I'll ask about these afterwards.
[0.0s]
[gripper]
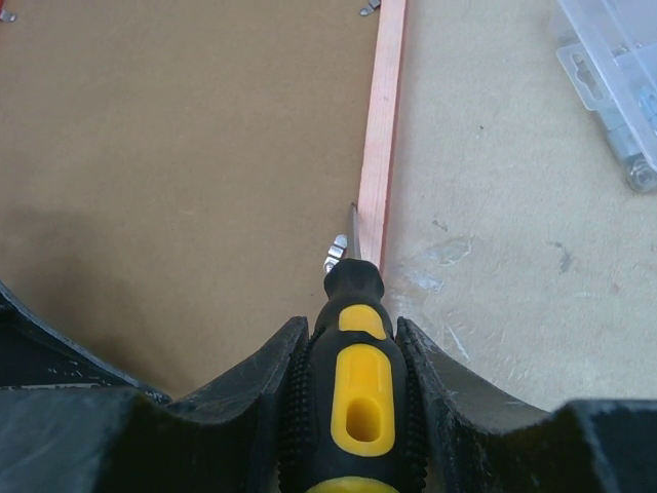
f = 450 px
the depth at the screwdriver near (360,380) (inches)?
3.7 inches
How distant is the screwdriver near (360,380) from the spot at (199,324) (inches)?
7.1 inches
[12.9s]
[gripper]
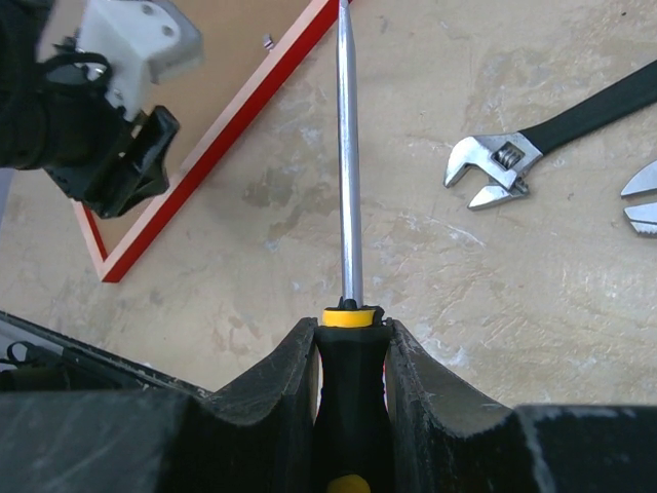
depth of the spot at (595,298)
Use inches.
9.9 inches
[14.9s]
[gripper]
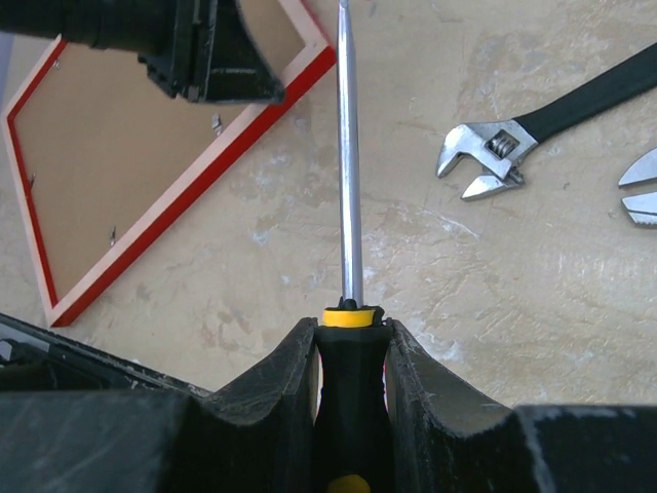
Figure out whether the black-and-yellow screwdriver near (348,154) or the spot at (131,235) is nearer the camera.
the black-and-yellow screwdriver near (348,154)
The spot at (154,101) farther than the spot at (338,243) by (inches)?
5.2 inches
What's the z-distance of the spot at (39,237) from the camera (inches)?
22.9 inches
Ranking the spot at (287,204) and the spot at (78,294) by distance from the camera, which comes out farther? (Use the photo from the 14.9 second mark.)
the spot at (78,294)
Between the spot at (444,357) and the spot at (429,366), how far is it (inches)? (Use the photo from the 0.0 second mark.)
0.3 inches
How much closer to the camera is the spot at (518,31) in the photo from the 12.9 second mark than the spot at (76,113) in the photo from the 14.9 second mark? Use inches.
10.3 inches
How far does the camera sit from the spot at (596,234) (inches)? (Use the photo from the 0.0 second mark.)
9.2 inches
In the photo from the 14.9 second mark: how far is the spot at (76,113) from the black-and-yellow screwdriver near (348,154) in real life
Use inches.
21.9 inches
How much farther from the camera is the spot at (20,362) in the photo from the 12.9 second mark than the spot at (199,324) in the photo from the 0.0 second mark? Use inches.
13.5 inches
